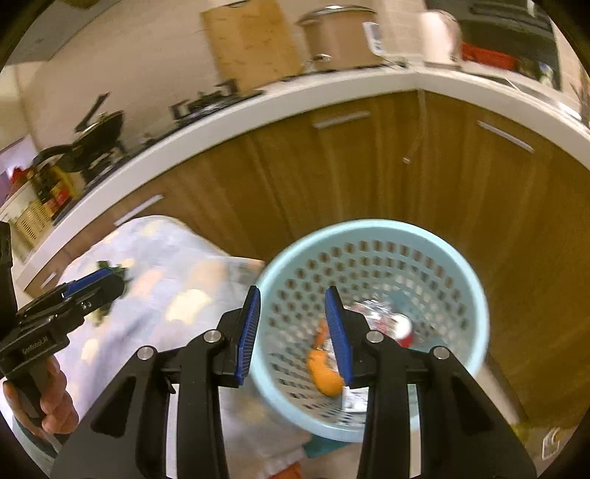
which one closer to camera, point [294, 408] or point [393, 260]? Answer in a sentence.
The nearer to the camera, of point [294, 408] and point [393, 260], is point [294, 408].
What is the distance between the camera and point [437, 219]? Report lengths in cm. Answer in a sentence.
The range from the camera to point [437, 219] is 63.6 cm.
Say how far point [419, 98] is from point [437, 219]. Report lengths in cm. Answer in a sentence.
As the crow flies, point [419, 98] to point [437, 219] is 38.7 cm.
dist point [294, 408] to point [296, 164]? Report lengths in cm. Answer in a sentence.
distance from point [294, 408] to point [296, 164] is roughly 46.0 cm
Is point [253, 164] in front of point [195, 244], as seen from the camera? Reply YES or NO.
NO
